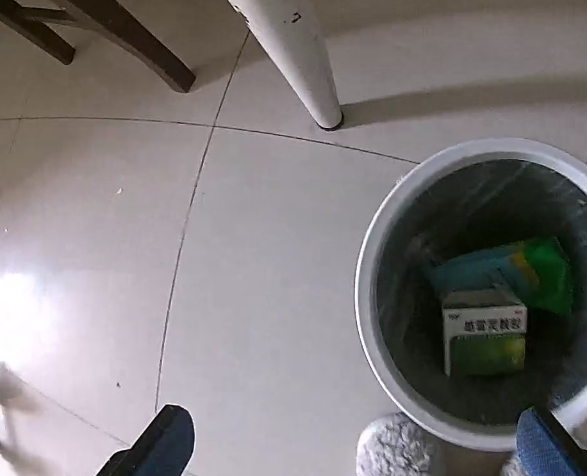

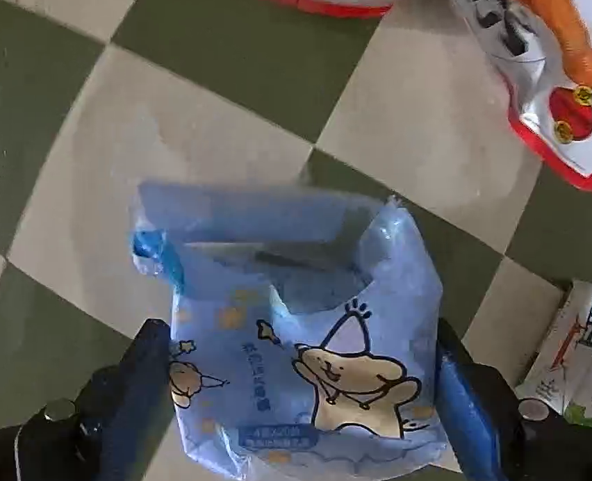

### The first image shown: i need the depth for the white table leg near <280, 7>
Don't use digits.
Twenty-seven centimetres

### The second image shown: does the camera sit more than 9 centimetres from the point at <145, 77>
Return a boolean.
True

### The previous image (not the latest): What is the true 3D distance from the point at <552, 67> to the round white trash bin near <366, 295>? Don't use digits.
Fifty-four centimetres

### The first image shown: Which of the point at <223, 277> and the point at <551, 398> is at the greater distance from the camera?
The point at <223, 277>

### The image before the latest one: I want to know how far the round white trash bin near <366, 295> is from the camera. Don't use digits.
Twenty-eight centimetres

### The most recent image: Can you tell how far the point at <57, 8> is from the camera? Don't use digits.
Fourteen centimetres

